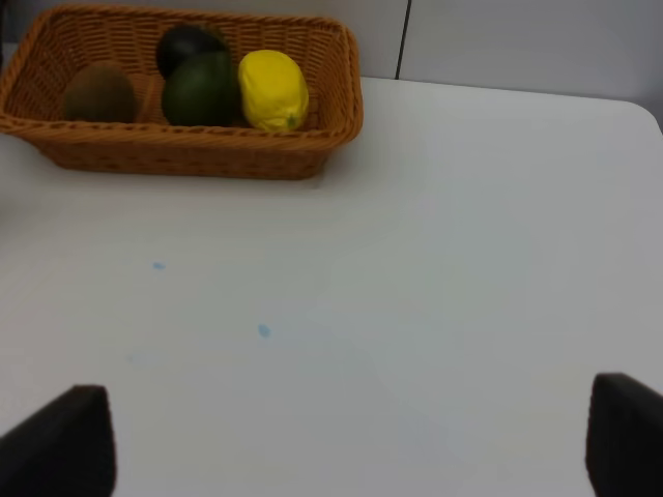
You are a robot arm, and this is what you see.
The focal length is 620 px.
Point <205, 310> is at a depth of 461 millimetres.
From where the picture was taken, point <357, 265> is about 502 millimetres away.
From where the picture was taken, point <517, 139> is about 634 millimetres away.
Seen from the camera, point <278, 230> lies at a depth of 523 millimetres.
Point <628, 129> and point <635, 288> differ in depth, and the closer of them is point <635, 288>.
